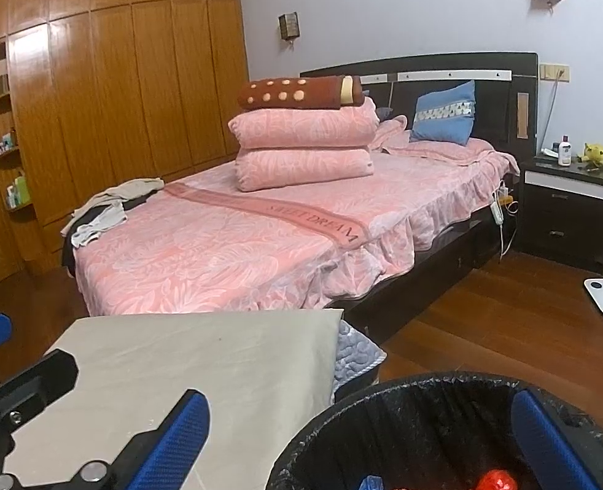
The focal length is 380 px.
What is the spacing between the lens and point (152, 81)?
9.955ft

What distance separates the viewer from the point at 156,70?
9.940ft

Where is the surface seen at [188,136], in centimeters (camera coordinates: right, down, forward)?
(-109.9, -104.3, 341.9)

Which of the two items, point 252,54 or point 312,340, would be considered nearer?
point 312,340

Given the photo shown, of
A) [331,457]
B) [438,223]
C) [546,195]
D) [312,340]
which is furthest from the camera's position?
[546,195]

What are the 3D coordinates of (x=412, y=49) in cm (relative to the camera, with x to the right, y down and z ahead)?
(67.1, -130.6, 216.9)

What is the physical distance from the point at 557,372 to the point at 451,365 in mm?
359

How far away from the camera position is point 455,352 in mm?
1143

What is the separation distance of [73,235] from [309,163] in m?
1.140

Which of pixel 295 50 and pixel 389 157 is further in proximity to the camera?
pixel 295 50

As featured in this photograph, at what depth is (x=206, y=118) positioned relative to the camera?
11.425 ft

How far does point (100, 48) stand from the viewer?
8.597ft

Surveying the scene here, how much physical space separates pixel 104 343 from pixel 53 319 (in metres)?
1.926

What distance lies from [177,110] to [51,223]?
1513 mm

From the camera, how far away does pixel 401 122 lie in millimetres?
2266

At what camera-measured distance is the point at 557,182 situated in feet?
4.625

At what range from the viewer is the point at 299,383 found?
0.470 metres

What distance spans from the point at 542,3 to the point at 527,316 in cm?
166.1

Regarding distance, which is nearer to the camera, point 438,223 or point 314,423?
point 314,423

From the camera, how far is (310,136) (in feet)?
4.940

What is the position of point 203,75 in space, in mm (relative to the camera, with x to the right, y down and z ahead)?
(-997, -1657, 3348)

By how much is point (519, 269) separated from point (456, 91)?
3.416ft

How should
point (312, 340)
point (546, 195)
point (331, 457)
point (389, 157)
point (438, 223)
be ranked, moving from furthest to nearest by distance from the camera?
point (389, 157) > point (546, 195) > point (438, 223) > point (312, 340) > point (331, 457)
